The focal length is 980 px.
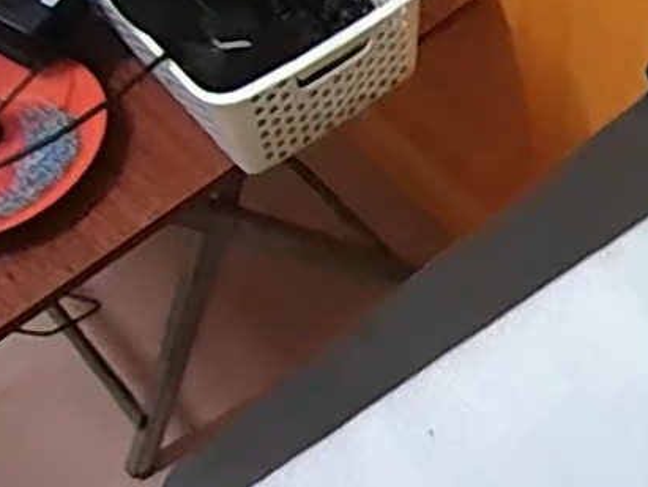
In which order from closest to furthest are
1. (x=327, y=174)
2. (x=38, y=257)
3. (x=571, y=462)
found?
1. (x=571, y=462)
2. (x=38, y=257)
3. (x=327, y=174)

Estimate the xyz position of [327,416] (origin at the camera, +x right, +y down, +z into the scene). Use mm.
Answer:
(2, 76, 434)

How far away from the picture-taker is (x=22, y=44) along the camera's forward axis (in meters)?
0.900

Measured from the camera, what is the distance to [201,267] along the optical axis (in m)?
1.092

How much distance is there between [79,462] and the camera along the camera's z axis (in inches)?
53.20

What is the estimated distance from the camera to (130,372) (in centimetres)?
122.7

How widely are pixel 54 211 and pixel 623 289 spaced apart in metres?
0.504

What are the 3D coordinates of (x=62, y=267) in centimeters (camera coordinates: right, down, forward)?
(-20.0, 1.8, 78.7)

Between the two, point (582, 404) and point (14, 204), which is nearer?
point (582, 404)

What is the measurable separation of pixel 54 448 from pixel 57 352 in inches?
5.03

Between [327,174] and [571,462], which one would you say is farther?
[327,174]

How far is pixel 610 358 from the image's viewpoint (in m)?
0.430

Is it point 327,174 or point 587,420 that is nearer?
point 587,420

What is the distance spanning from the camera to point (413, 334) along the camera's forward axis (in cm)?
44.5

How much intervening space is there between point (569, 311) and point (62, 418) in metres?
1.061

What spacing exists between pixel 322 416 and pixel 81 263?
0.411m

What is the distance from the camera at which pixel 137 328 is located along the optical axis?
1.228m

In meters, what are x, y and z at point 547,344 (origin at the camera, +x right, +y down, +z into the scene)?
(0.102, 0.046, 0.438)

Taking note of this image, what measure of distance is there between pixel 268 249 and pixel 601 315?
0.699 metres

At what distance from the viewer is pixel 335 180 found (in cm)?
108.8

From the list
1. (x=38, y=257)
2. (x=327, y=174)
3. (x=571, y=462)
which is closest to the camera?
(x=571, y=462)

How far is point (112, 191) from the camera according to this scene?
0.812 metres

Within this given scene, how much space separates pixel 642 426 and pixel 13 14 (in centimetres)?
66.6
